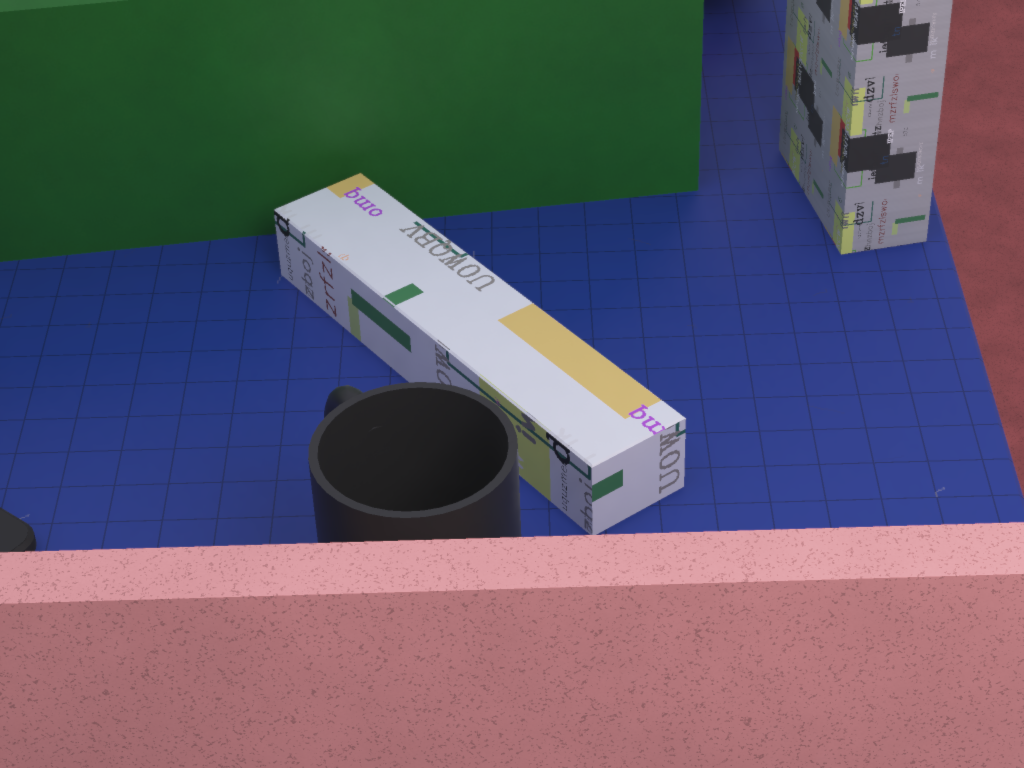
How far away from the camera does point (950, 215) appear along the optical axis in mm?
2524

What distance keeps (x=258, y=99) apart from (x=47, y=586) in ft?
1.224

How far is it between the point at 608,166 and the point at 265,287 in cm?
16.1

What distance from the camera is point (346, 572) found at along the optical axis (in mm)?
578

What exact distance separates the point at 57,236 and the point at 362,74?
0.499ft

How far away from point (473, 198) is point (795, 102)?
0.486 feet

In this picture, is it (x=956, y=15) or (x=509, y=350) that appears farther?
(x=956, y=15)

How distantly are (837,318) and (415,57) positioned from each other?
207 millimetres

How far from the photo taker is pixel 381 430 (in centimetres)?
72.3

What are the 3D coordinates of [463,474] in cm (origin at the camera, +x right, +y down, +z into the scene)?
(-1.6, 3.1, 73.4)

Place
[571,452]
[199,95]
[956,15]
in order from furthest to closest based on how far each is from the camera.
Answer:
[956,15] → [199,95] → [571,452]

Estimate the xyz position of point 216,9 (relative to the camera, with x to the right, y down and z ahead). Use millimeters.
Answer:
(-120, -152, 878)

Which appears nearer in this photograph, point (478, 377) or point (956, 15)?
point (478, 377)

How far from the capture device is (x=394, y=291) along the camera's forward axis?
85.4 cm

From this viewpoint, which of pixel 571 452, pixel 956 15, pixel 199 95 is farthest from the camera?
pixel 956 15

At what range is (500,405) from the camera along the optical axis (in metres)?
0.807

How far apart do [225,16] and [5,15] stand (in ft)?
0.287

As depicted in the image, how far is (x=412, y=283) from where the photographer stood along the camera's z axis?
33.78 inches

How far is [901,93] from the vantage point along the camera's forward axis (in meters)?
0.879

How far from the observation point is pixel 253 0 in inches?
34.57

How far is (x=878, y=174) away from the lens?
90.1 cm

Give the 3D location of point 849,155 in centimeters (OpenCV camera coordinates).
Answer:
(13.9, -9.4, 89.2)

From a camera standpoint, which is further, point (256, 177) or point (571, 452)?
point (256, 177)
